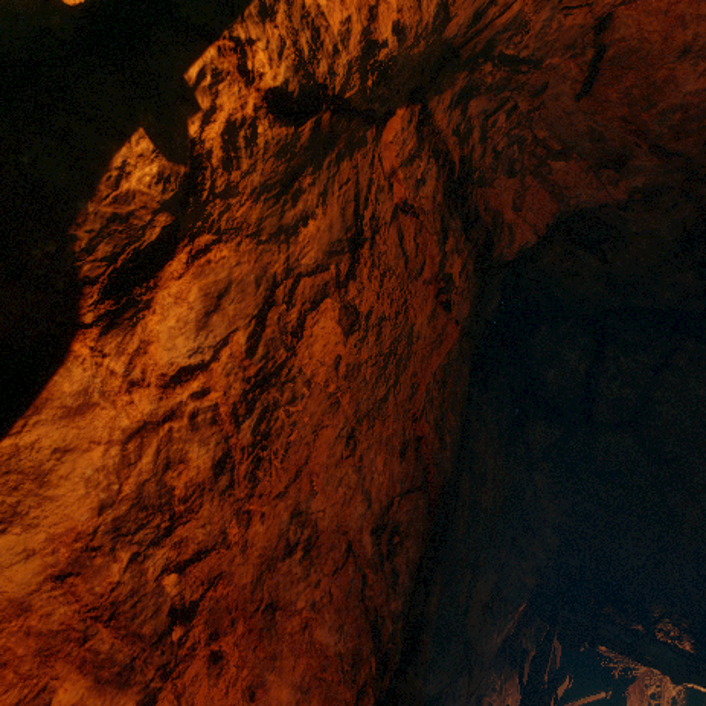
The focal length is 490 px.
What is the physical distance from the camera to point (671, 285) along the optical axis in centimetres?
431

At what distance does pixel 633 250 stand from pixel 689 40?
1789mm

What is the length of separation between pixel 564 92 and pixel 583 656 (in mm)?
8892

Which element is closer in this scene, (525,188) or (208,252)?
(208,252)

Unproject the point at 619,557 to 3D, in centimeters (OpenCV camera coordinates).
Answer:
(379, 285, 704)

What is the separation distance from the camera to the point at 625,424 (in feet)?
19.1

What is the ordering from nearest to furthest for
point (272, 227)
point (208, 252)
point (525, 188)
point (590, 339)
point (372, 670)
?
point (208, 252) < point (272, 227) < point (372, 670) < point (525, 188) < point (590, 339)

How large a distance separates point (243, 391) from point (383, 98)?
1755 mm

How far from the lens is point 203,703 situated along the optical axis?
7.38 feet

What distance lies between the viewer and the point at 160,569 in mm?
2142

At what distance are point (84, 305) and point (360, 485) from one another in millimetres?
1871

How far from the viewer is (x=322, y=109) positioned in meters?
2.19

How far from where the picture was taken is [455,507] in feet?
14.4

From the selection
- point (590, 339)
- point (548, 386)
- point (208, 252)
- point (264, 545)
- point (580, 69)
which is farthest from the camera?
point (548, 386)

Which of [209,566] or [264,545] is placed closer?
[209,566]

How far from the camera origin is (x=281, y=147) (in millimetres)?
2093

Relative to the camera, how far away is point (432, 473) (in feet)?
11.9

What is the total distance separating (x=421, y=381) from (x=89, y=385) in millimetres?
2194

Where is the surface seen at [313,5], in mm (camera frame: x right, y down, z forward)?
(-172, -1517, 1992)

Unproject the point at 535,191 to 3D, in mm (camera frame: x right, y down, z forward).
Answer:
(1562, -1386, 3961)

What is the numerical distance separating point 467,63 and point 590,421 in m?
4.66

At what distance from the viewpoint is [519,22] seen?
2.79m

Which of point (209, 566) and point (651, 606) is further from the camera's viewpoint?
point (651, 606)
